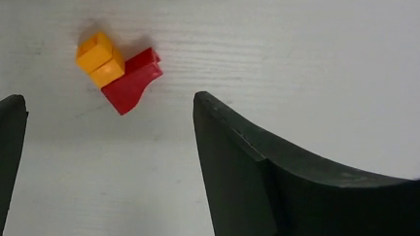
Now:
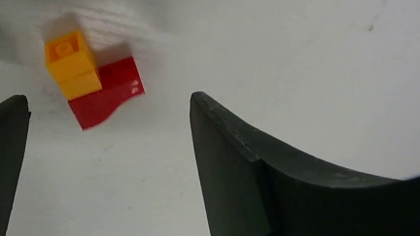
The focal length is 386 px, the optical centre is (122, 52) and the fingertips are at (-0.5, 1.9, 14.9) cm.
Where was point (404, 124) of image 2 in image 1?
out of view
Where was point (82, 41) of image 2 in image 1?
[103, 37]
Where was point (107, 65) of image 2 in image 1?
[132, 58]
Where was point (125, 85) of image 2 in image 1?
[144, 69]
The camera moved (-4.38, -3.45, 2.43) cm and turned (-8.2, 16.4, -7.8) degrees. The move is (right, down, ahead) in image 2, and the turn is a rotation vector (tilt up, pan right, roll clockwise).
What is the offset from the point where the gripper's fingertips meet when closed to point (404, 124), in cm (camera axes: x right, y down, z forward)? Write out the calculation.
Match in image 1: out of view, so can't triangulate
Depth ≈ 24.4 cm
Right of the camera ≈ 18.2 cm
Down from the camera ≈ 4.7 cm
Offset = (right, down, depth) - fingertips = (18.2, 4.7, 24.4) - (-0.5, 1.9, 14.9) = (18.7, 2.8, 9.5) cm
Between the fingers? no
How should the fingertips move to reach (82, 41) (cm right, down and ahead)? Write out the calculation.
Match in image 1: (103, 37)
Lens distortion: small
Without the rotation = (103, 37) rotated by (8.2, -16.4, 7.8) degrees = (-7, -32)
Shift in x = -7 - 82 = -89 px
Pixels from centre = -7 - 122 = -129 px
Depth = (focal length · move right - pixels from centre · move ahead) / shift = (386 · (-4.38) - (-129) · 2.43) / (-89) = (-1690.68 - (-313.47)) / (-89) = -1377.21 / (-89) = 15.5 cm
Right of the camera = (x - centre x) · depth / focal length = (82 - 122) · 15.5 / 386 = -1.6 cm
Down from the camera = (y - centre y) · depth / focal length = (41 - 52) · 15.5 / 386 = -0.4 cm
Offset = (right, down, depth) - fingertips = (-1.6, -0.4, 15.5) - (-0.5, 1.9, 14.9) = (-1.1, -2.3, 0.6) cm
Between the fingers? no
